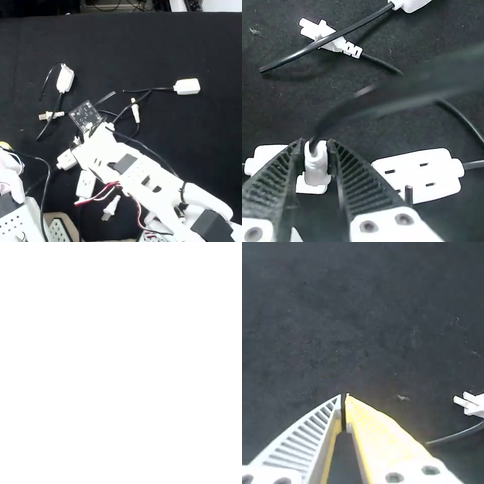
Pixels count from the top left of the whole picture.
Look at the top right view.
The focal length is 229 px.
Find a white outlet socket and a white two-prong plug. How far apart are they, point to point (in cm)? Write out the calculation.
White outlet socket: pixel (265, 155), depth ≈ 15.2 cm
White two-prong plug: pixel (315, 167), depth ≈ 12.0 cm
Difference across the image ≈ 3.6 cm
Depth difference = 15.2 - 12.0 = 3.2 cm
Distance = √(difference across the image² + depth difference²) = √(3.6² + 3.2²) = 4.8 cm
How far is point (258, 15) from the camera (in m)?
0.209
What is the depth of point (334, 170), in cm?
12.0
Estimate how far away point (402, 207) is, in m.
0.083
